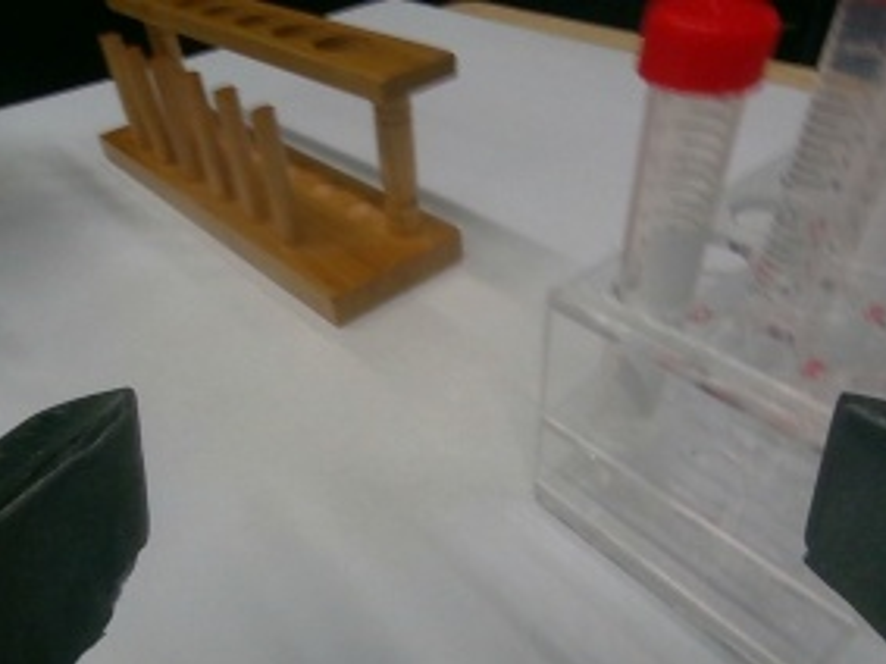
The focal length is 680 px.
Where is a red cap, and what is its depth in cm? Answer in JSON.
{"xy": [709, 39], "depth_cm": 10.7}
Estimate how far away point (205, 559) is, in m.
0.19
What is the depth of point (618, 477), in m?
0.17
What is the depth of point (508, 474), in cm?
20.6
